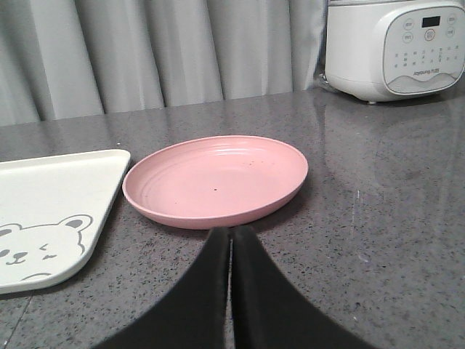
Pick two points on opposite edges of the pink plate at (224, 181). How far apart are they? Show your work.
Physical size: about 18.7 cm
Endpoints: (124, 192), (306, 172)
Apparent size = sqrt((306 - 124)^2 + (192 - 172)^2) = 183 px
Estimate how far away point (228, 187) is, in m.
0.395
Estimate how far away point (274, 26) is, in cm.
74.0
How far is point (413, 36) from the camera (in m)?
0.565
